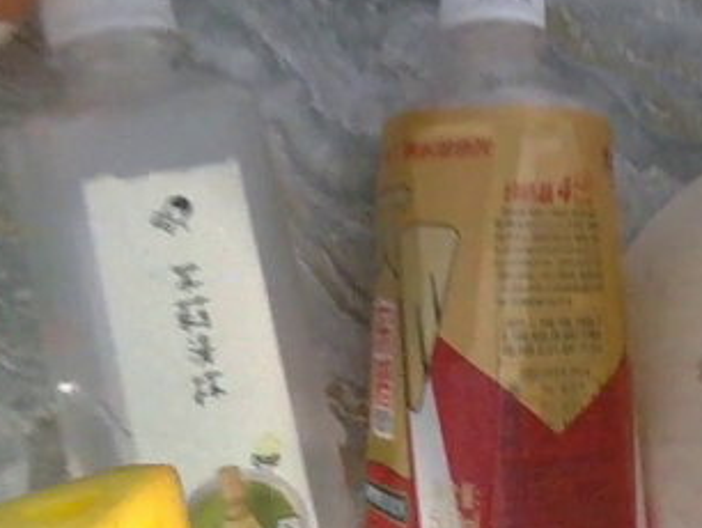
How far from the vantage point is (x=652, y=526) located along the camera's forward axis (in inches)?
8.96

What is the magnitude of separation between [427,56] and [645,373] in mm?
119

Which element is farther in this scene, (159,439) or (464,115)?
(464,115)

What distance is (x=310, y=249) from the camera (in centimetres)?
26.9

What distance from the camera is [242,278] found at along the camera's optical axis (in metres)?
0.204

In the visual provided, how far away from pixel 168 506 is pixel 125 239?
0.111 metres

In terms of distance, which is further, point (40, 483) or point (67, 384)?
point (40, 483)

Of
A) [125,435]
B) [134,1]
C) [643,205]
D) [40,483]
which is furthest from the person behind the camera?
[643,205]

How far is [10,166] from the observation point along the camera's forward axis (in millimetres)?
209

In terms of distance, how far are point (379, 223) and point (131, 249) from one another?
0.232ft

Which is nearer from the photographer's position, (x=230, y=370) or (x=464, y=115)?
(x=230, y=370)

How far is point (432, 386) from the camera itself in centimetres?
21.7

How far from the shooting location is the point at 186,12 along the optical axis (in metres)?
0.265

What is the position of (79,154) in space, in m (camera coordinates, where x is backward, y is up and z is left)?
(-0.199, 0.024, 0.057)

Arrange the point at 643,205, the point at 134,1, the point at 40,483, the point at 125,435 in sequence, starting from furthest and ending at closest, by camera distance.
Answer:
the point at 643,205 → the point at 40,483 → the point at 134,1 → the point at 125,435

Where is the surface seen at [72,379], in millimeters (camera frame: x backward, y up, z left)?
(-199, -23, 57)

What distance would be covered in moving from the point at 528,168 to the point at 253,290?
0.072 metres

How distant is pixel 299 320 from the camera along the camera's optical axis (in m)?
0.212

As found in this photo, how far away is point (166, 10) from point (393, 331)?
0.099 metres

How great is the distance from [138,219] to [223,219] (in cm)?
1.8

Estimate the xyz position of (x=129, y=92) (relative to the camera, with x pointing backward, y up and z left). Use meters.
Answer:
(-0.213, 0.040, 0.050)

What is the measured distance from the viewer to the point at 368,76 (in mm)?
277

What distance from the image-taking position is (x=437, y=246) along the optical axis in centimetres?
22.1
